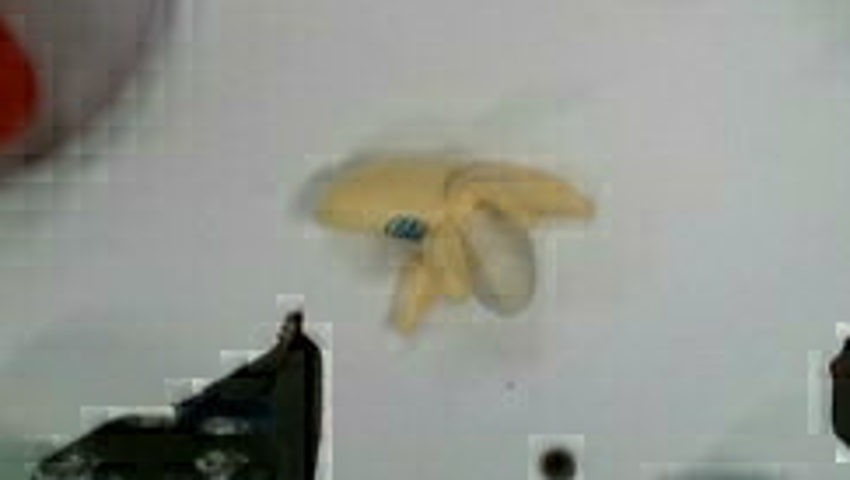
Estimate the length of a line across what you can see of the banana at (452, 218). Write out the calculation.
Actual span: about 6.7 cm
Endpoints: (452, 155), (452, 299)
Span in the image = 299 - 155 = 144 px
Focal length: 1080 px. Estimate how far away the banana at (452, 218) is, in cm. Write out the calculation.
Distance = focal length * actual span / span in the image = 1080 * 6.7 / 144 = 50.2 cm
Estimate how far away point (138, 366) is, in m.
0.50
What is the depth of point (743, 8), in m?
0.51
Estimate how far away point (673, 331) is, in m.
0.51
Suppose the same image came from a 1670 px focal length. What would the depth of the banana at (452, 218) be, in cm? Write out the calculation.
Distance = focal length * actual span / span in the image = 1670 * 6.7 / 144 = 77.7 cm
